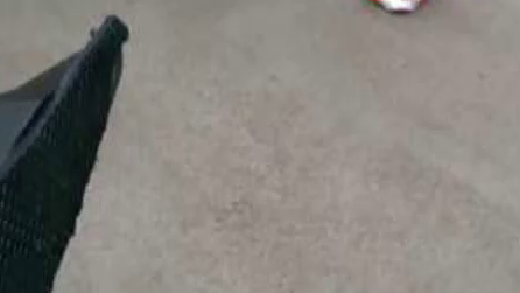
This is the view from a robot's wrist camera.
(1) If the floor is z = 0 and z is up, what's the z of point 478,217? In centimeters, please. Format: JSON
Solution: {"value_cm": 0}
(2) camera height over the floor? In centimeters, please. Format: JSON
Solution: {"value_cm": 38}
